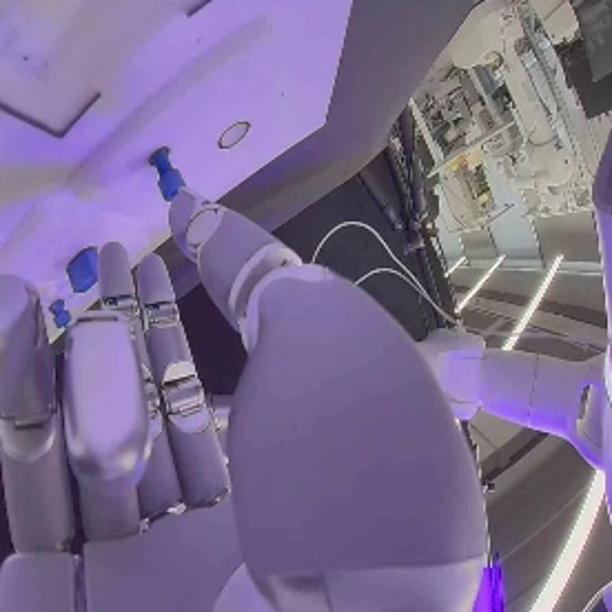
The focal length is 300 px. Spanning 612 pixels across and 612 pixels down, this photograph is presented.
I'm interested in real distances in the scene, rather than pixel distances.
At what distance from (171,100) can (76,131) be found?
0.142 feet

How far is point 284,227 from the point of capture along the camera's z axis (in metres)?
0.686

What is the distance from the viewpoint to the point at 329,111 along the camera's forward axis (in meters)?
0.263

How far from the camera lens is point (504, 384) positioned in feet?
1.387

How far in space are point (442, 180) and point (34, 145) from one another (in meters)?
3.994

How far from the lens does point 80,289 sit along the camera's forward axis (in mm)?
159

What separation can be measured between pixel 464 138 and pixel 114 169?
13.727 ft

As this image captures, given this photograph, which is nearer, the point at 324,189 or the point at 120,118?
the point at 120,118

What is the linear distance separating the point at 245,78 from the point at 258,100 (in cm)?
3.0

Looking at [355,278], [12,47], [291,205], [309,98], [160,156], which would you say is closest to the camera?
[12,47]

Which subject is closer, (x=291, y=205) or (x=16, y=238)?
(x=16, y=238)

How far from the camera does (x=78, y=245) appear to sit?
0.151 meters

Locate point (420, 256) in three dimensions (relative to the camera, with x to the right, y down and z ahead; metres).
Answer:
(0.292, -0.101, 0.746)

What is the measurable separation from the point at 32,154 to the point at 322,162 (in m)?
0.387

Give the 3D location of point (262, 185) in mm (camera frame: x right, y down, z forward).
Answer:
(-47, -113, 337)

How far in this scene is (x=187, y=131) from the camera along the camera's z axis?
142 millimetres

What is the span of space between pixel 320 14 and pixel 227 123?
0.239 feet

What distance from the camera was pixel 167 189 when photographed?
0.133 m

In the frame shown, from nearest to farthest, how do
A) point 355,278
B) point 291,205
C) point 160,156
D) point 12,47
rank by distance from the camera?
point 12,47 < point 160,156 < point 291,205 < point 355,278

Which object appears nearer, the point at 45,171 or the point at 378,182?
the point at 45,171

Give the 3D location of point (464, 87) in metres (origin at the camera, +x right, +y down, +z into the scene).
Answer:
(2.019, -2.091, 3.129)

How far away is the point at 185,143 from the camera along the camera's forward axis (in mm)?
149

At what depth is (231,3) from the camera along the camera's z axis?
0.089 meters
